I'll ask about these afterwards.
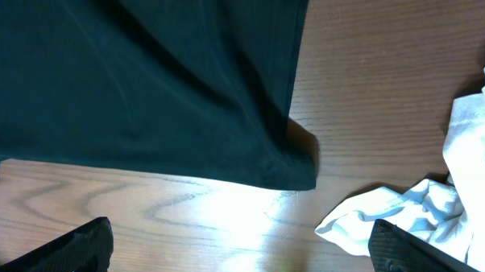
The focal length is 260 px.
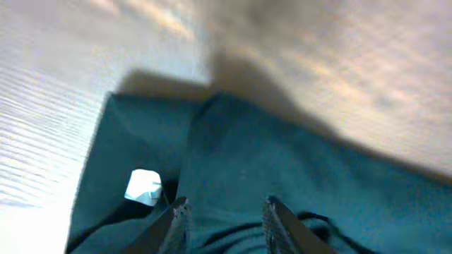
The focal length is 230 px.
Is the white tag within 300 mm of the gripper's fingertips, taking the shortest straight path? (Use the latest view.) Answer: yes
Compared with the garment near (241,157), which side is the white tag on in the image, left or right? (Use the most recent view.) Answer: left
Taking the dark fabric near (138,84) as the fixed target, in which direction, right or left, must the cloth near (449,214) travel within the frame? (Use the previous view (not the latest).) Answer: left
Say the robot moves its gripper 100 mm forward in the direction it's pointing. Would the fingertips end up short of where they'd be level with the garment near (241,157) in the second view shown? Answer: no
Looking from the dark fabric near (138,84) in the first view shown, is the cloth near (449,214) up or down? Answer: down
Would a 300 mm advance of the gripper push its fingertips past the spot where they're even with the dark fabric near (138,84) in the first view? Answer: yes
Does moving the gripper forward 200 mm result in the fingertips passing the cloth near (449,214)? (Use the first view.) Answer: yes
